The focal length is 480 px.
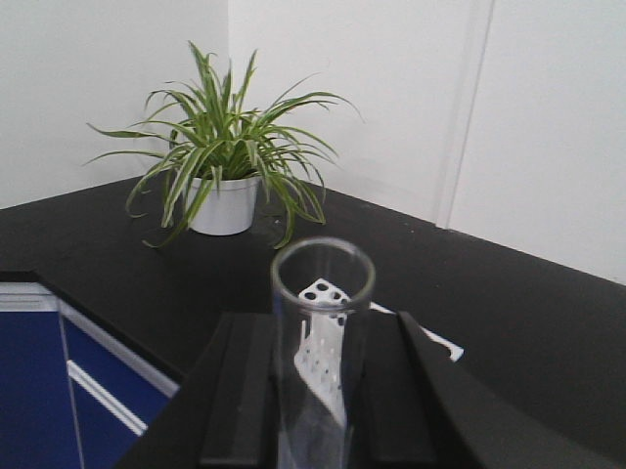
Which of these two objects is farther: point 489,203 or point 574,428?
point 489,203

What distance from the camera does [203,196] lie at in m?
0.819

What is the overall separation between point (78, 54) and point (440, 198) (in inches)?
34.25

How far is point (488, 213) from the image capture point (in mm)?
1076

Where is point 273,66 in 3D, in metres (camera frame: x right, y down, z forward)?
(-0.106, -0.418, 1.322)

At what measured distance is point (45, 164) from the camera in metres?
1.074

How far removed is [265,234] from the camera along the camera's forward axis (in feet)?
3.348

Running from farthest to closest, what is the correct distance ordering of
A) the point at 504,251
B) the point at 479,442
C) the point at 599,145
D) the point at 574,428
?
the point at 504,251
the point at 599,145
the point at 574,428
the point at 479,442

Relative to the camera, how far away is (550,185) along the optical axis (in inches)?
38.64

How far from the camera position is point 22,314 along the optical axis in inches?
34.89

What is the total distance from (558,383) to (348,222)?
56.4cm

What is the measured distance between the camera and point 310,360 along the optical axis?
0.095 metres

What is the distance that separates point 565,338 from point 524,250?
31.2 cm

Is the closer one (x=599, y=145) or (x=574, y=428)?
(x=574, y=428)

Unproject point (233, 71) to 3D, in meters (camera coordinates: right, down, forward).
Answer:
(-0.231, -0.434, 1.420)

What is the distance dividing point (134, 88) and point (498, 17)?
0.838 metres

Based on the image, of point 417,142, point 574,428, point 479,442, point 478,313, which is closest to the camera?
point 479,442

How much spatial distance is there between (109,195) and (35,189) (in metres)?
0.149

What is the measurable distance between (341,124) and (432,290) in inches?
21.39

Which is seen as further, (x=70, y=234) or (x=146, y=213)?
(x=146, y=213)

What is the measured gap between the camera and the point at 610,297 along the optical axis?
899mm

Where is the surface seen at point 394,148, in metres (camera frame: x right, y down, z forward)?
(0.200, -0.173, 1.168)

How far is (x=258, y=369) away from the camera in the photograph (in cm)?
9.1
